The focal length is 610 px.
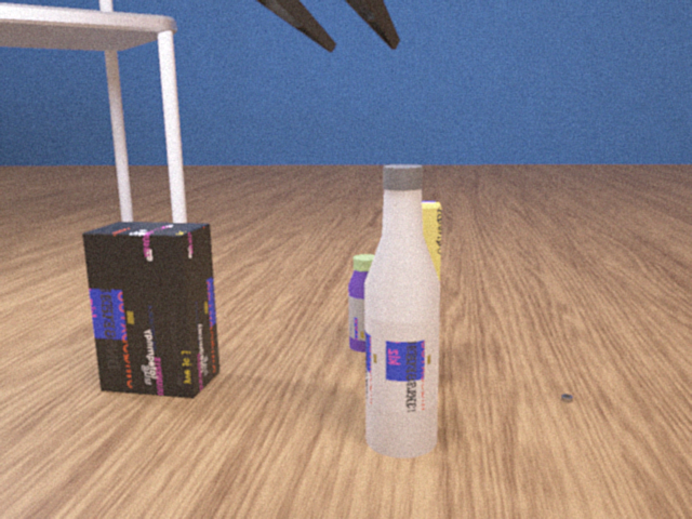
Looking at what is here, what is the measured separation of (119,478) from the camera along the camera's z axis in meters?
0.473

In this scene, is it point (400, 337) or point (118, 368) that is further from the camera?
point (118, 368)

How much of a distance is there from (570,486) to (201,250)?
0.388m

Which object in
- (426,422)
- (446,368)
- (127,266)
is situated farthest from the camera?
(446,368)

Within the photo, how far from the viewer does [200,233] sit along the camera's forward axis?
23.82 inches

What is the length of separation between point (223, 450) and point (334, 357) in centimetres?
21.6

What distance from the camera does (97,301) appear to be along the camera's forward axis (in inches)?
23.59

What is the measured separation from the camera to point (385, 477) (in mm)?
469

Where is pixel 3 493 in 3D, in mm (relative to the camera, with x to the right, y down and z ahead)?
(-255, 174, 457)

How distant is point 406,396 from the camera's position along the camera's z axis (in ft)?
1.581

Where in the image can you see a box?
(152, 307)

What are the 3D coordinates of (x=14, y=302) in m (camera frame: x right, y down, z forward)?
(-0.503, 0.065, 0.932)

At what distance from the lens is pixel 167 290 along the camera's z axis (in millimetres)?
581

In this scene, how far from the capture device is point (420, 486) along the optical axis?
0.458 m

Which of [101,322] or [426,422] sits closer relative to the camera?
[426,422]

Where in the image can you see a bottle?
(402, 325)

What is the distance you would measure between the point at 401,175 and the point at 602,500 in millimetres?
274

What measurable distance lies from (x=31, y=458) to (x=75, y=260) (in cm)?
76.7

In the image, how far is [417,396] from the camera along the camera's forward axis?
1.588 ft
